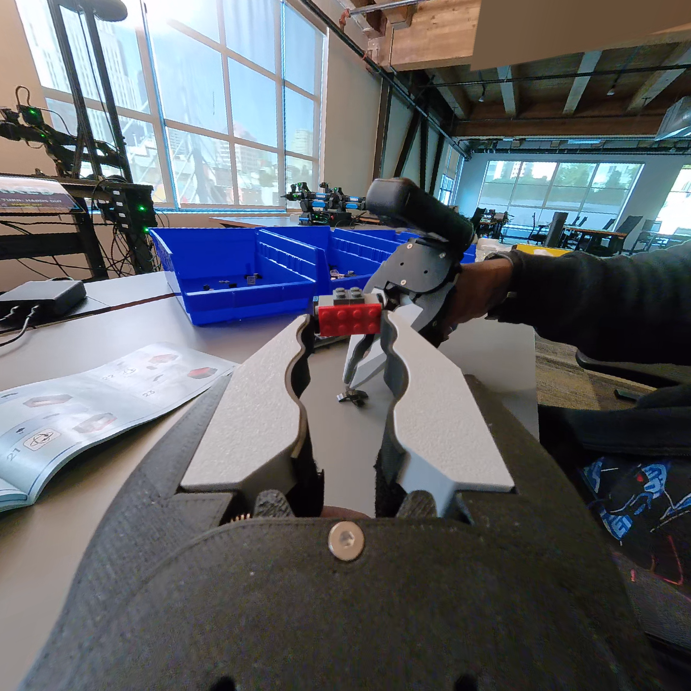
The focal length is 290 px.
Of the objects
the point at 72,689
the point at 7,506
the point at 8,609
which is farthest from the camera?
the point at 7,506

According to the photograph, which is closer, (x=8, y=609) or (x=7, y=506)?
(x=8, y=609)

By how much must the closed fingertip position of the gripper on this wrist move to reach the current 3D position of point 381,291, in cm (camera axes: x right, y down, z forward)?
(3.7, -3.9, 14.6)

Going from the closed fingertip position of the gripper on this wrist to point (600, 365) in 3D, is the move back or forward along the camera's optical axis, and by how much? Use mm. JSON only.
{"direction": "forward", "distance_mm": 293}

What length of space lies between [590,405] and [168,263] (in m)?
2.191

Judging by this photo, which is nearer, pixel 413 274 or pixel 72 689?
pixel 72 689

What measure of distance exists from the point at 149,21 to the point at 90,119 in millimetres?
944

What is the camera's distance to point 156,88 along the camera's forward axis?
2.359 m

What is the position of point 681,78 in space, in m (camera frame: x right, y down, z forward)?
(5.033, -4.002, 4.348)

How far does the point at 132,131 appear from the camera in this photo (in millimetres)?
2306

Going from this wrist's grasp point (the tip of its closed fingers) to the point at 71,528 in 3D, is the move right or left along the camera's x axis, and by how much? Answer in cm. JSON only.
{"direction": "left", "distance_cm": 16.0}

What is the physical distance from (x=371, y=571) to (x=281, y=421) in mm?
41

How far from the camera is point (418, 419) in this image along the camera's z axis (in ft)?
0.257

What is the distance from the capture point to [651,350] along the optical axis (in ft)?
0.984

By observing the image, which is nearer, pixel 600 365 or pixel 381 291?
pixel 381 291

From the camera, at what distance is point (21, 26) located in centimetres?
163.7

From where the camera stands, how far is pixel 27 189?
1046 millimetres

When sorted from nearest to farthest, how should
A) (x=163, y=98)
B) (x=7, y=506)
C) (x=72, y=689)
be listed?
(x=72, y=689)
(x=7, y=506)
(x=163, y=98)

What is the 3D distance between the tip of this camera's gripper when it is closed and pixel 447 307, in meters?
0.142

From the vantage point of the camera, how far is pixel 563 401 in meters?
1.721

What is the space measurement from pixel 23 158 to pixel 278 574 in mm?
2850

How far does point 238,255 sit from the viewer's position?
66.5 centimetres

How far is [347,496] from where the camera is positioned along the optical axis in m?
0.201

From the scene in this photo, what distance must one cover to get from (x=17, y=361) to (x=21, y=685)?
32.9 centimetres

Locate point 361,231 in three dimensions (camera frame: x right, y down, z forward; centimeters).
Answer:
(4.5, -31.6, 80.7)

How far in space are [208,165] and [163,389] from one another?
3442 mm

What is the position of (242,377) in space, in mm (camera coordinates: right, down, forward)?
(-33, 10, 93)
